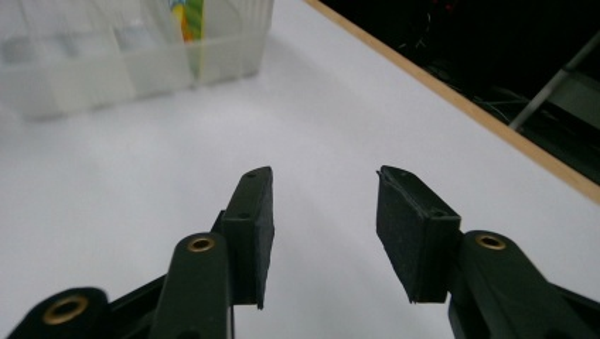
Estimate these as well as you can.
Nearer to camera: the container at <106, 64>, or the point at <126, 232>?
point at <126, 232>
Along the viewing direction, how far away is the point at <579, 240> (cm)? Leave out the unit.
27.0
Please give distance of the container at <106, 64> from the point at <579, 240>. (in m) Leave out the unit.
0.421
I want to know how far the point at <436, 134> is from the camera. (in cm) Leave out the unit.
32.8
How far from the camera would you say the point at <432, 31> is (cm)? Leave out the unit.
163.3
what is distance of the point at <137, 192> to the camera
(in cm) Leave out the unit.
21.2
